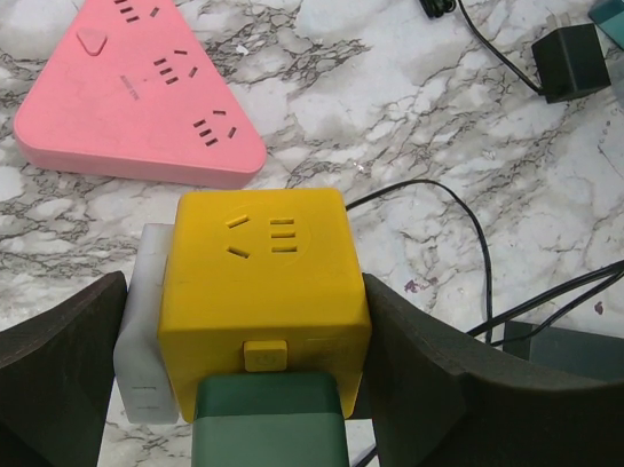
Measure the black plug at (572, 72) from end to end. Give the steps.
Actual size ≈ 5.3 cm
Edges: (559, 27), (580, 98)
Size in pixels = sqrt((580 - 559)^2 + (98 - 27)^2) = 74 px
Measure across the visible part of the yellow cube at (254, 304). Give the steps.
Actual size ≈ 5.6 cm
Edges: (162, 308), (365, 300)
Size in pixels = sqrt((365 - 162)^2 + (308 - 300)^2) = 203 px
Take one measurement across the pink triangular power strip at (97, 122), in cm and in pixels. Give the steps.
Actual size ≈ 11.4 cm
Edges: (34, 164), (205, 54)
Size in pixels = sqrt((205 - 34)^2 + (164 - 54)^2) = 203 px
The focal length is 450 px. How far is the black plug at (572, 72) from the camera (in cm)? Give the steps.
Depth = focal length * actual size / size in pixels = 450 * 5.3 / 74 = 32.2 cm
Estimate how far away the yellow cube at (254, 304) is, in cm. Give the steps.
Depth = focal length * actual size / size in pixels = 450 * 5.6 / 203 = 12.4 cm
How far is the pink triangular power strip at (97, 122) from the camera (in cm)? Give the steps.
Depth = focal length * actual size / size in pixels = 450 * 11.4 / 203 = 25.3 cm
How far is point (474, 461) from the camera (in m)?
0.067
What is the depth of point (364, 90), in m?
0.313
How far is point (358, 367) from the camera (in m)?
0.129
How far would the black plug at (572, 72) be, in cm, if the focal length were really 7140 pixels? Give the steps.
Depth = focal length * actual size / size in pixels = 7140 * 5.3 / 74 = 511.4 cm
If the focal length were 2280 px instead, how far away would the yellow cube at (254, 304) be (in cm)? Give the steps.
Depth = focal length * actual size / size in pixels = 2280 * 5.6 / 203 = 62.9 cm
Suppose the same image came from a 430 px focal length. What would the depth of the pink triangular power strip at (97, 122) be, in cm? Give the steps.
Depth = focal length * actual size / size in pixels = 430 * 11.4 / 203 = 24.1 cm
